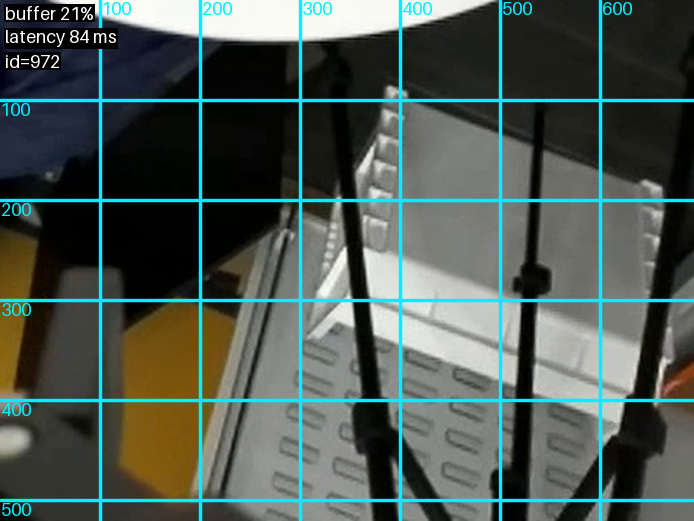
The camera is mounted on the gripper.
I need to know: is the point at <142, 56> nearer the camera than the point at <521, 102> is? Yes
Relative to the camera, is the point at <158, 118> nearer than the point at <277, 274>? Yes
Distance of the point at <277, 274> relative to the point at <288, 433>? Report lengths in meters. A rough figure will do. 0.2
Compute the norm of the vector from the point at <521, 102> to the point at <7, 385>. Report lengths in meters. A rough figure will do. 0.8
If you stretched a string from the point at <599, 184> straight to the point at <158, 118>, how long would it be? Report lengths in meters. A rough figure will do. 0.6
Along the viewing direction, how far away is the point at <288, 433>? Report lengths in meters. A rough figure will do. 1.6
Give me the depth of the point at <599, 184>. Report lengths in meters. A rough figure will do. 1.6
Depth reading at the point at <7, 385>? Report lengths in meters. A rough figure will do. 1.8
